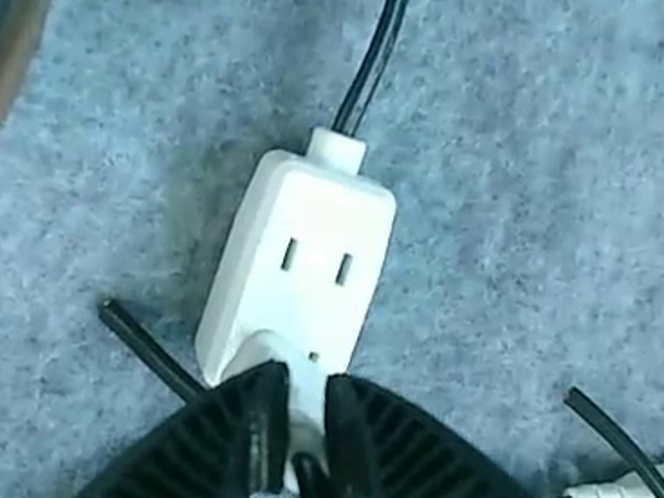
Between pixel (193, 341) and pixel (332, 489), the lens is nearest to pixel (332, 489).
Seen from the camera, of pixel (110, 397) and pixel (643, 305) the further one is pixel (643, 305).
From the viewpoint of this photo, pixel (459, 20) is 180 mm away.
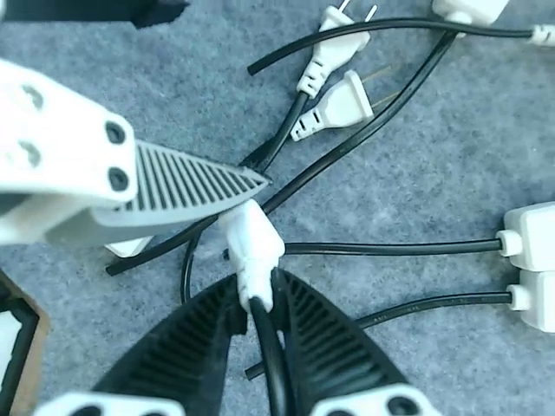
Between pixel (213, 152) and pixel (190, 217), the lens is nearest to pixel (190, 217).
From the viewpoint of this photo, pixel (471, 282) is 193 mm away.
